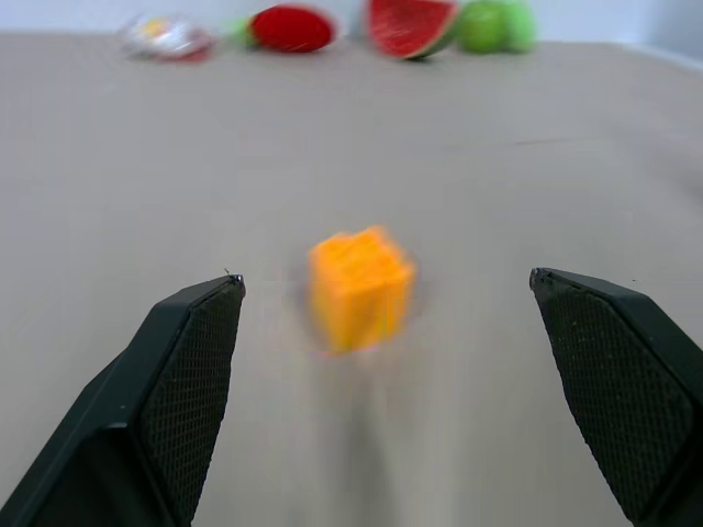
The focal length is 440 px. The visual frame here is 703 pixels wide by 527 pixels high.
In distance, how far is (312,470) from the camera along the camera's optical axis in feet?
0.50

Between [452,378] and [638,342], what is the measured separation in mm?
130

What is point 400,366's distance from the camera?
194 mm

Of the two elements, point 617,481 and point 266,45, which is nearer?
point 617,481

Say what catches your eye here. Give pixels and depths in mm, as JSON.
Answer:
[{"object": "yellow-orange cube", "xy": [360, 286], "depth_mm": 169}]

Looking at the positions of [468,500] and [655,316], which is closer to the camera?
[655,316]

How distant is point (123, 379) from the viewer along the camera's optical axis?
2.39 inches

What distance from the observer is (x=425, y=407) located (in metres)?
0.18

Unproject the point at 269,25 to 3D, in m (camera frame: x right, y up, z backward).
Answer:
(-0.097, 0.284, -0.507)

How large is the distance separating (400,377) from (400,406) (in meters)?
0.01

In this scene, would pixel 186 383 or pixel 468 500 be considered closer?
pixel 186 383

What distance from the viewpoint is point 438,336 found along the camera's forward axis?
20.7 cm

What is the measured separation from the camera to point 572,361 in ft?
0.28

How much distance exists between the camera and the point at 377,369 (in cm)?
19.3

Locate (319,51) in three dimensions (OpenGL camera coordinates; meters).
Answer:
(-0.043, 0.287, -0.575)

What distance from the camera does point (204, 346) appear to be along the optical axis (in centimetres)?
7.7

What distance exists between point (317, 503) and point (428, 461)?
43 mm

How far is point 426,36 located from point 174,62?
0.985 feet
